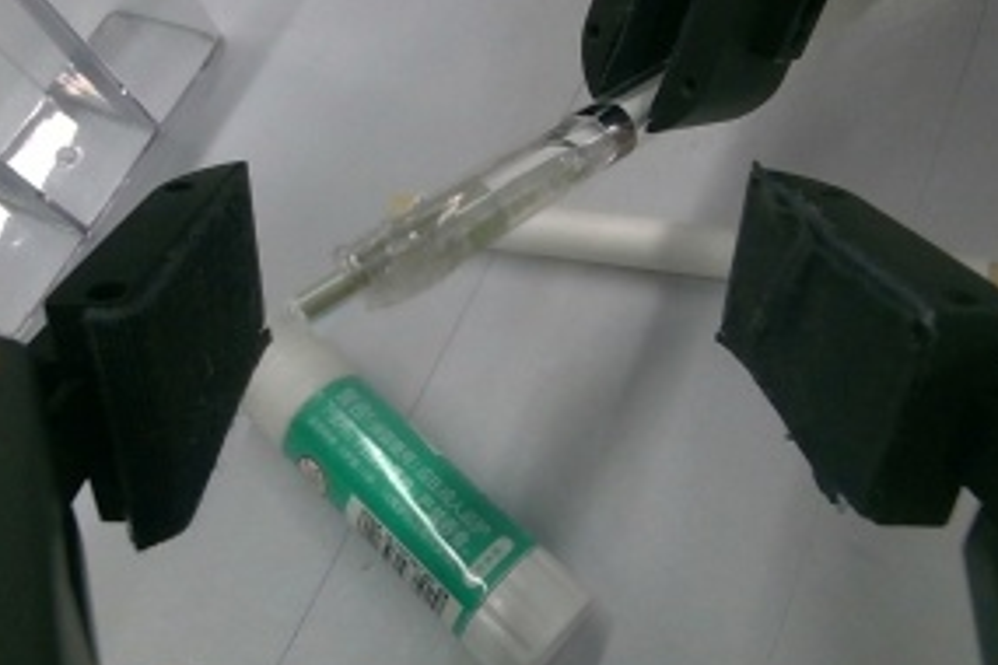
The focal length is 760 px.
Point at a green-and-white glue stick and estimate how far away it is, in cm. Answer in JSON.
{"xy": [488, 579], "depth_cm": 14.5}
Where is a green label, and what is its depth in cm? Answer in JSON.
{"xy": [446, 540], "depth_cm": 14.9}
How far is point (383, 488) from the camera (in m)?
0.157
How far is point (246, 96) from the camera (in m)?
0.249
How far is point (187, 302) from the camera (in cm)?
8.7
